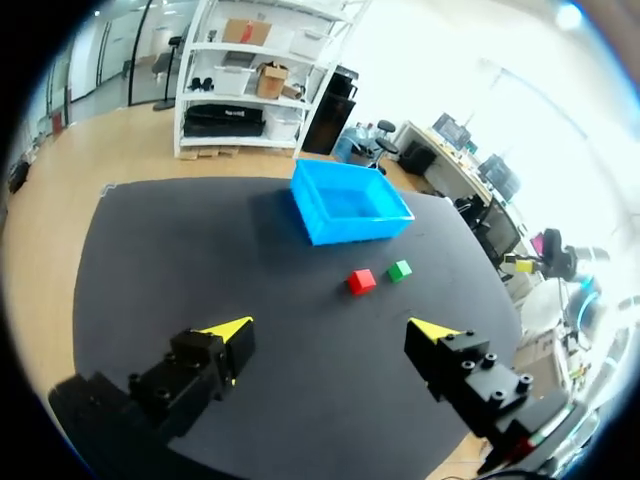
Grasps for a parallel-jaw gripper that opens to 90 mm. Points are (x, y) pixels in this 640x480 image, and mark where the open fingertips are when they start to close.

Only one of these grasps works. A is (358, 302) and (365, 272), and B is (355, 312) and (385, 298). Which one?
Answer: A

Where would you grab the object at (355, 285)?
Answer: [[351, 270], [365, 298]]

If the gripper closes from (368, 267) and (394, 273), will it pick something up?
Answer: No

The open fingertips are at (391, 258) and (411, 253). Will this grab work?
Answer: No

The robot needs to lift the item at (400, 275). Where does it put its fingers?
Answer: [[386, 262], [408, 282]]

